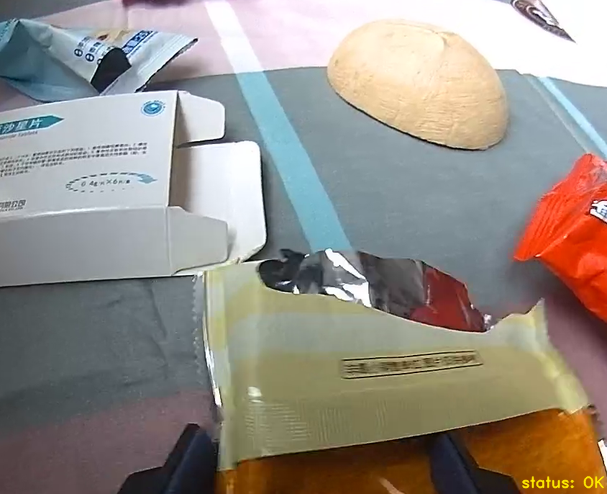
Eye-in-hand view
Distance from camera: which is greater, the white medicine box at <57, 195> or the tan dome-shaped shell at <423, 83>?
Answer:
the tan dome-shaped shell
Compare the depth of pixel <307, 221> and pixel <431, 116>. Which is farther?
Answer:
pixel <431, 116>
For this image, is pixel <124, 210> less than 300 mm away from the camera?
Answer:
yep
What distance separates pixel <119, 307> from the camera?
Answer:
about 139 mm
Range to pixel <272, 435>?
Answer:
about 91 mm
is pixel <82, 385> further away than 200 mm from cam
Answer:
nope
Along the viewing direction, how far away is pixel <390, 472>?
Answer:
about 99 mm
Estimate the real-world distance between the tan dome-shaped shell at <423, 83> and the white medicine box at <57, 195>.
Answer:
about 161 mm
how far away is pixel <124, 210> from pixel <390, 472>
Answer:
about 111 mm
